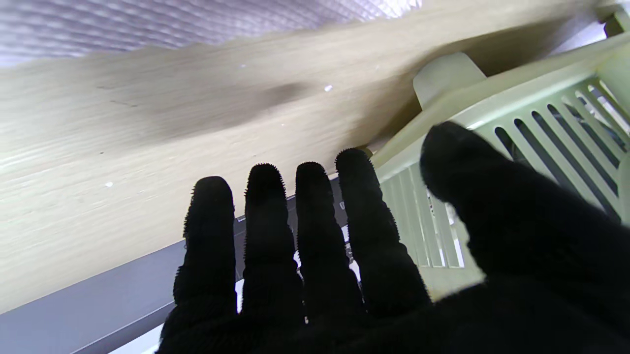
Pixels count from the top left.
farther of the spot at pixel (210, 167) and the spot at pixel (146, 109) ... the spot at pixel (210, 167)
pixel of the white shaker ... white shaker not found
